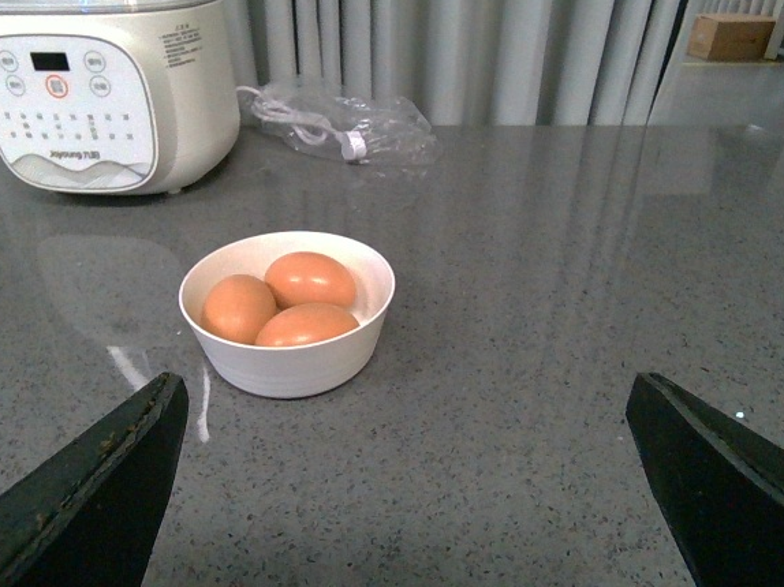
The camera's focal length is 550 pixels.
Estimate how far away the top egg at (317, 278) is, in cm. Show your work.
Physical span ≈ 5.1 cm
Endpoints: (265, 280), (353, 278)
Span in the image = sqrt((353 - 265)^2 + (280 - 278)^2) = 88 px
Distance from the camera = focal length * physical span / span in the image = 550 * 5.1 / 88 = 31.9 cm
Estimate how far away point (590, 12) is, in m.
0.65
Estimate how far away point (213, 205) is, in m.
0.51
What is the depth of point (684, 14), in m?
0.66
